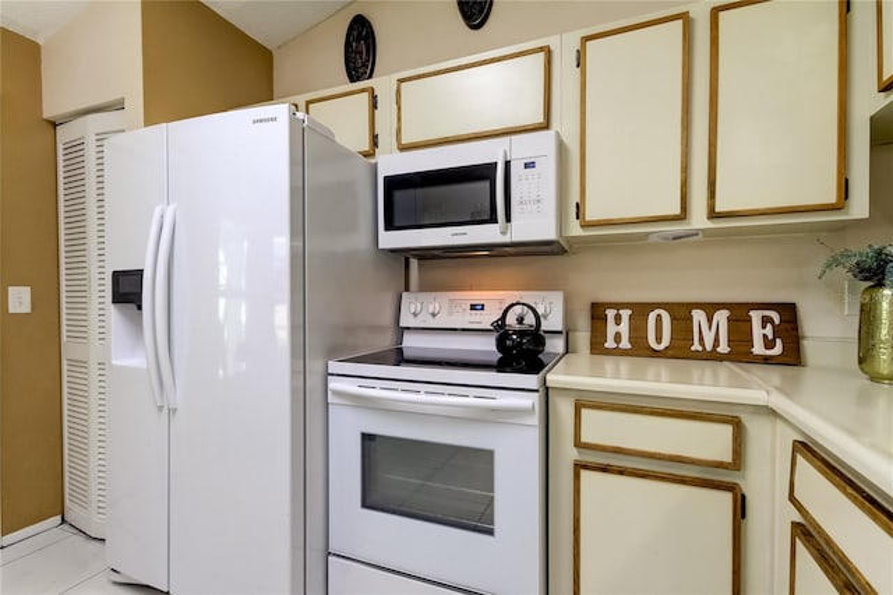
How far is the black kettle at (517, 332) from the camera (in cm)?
147.9
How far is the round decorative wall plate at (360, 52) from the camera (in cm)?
224.4
